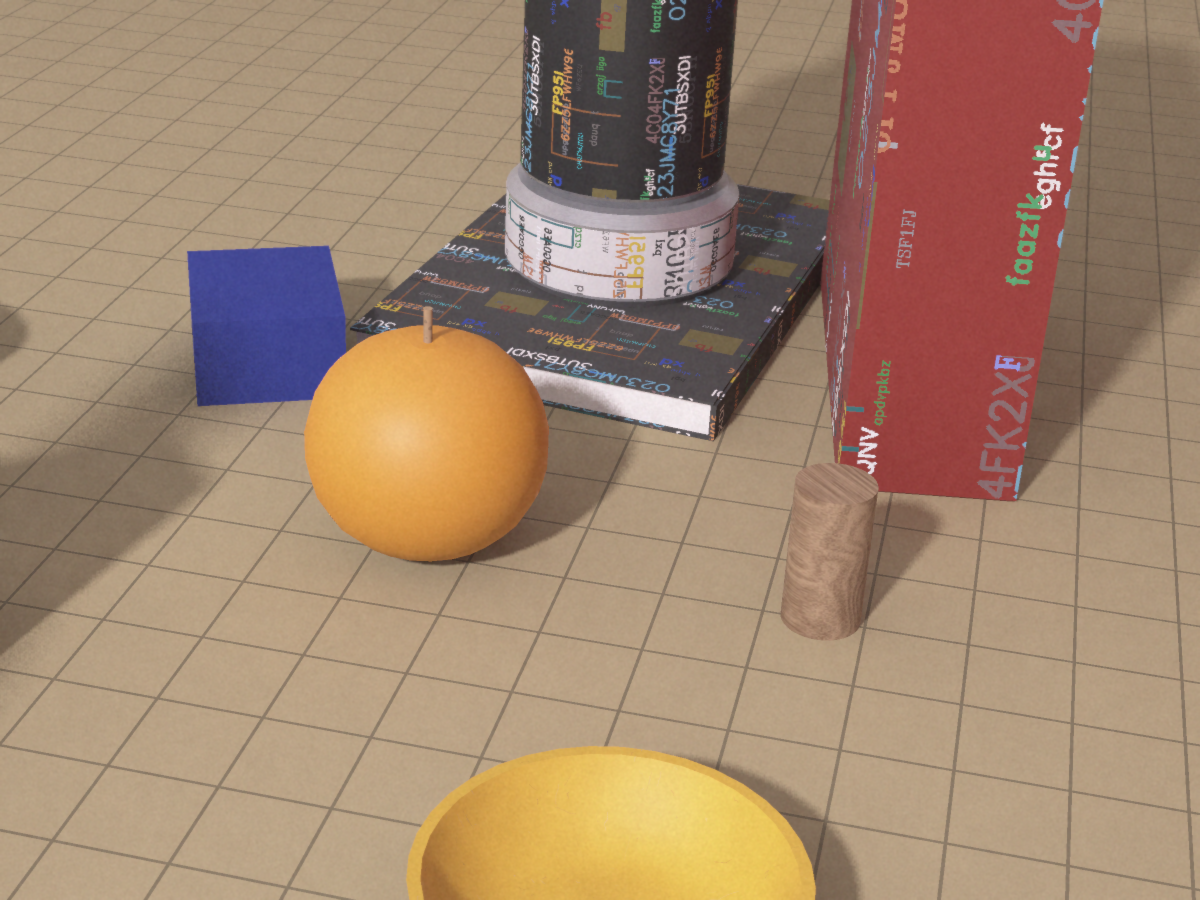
Operator: What's the distance to the cylinder at (828,550) from the camera position, in inches? Digits only.
Robot: 20.6
Operator: Distance, the block at (264,323) to pixel (296,457), in inches? Digits only.
Robot: 1.9
Operator: What's the depth of pixel (778,857) in this frame, in inches? Digits only.
Robot: 17.0
Operator: Straight-line distance, the cylinder at (828,550) to the can at (620,245), in inches? Digits only.
Robot: 7.4
Operator: Is pixel (384,23) set back farther from the camera than pixel (918,436)?
Robot: yes
Operator: Tell me how far into the scene the block at (264,323) sits, measured from the camera. I need it in inches. Digits only.
Robot: 24.9
Operator: The can at (620,245) — depth, in inches? Digits only.
Robot: 26.6
